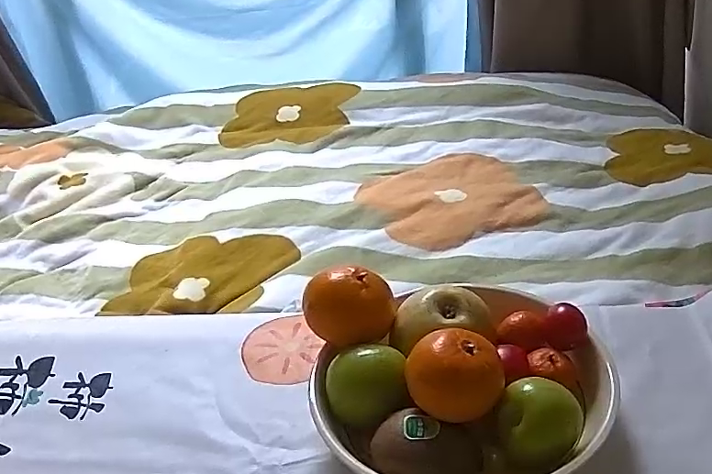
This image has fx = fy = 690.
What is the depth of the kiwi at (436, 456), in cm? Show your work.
Real size ≈ 6.7 cm
Edges: (374, 432), (480, 473)
Size in the image = √((480 − 374)² + (473 − 432)²) = 114 px
Depth = focal length × real size / size in the image = 690 × 6.7 / 114 = 40.6 cm
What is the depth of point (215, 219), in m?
1.05
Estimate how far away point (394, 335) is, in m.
0.45
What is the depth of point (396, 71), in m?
1.71
